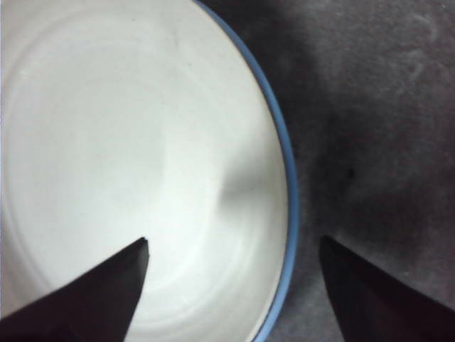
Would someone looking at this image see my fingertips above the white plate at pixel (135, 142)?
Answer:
No.
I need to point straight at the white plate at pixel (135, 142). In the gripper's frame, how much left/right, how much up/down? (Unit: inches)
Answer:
Go 2 in left and 1 in up.
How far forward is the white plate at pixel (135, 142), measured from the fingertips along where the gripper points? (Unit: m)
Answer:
Around 0.06 m forward.
